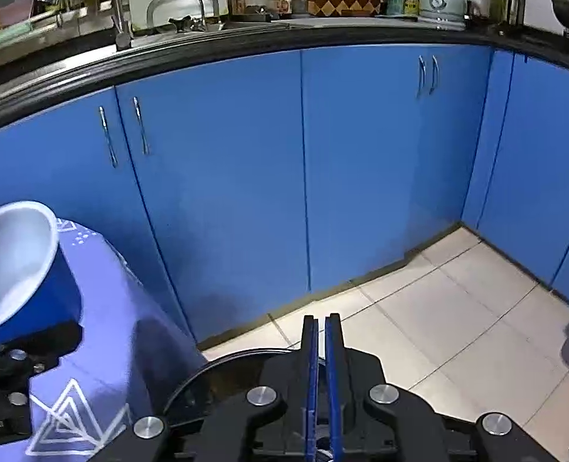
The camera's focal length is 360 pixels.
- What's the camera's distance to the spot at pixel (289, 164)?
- ~0.787m
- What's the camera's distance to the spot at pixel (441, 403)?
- ~0.762m
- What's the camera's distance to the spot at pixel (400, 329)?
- ~0.973m
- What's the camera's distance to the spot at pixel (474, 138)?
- ~1.071m
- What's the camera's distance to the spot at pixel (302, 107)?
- ~0.725m
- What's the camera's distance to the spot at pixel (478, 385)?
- ~0.781m
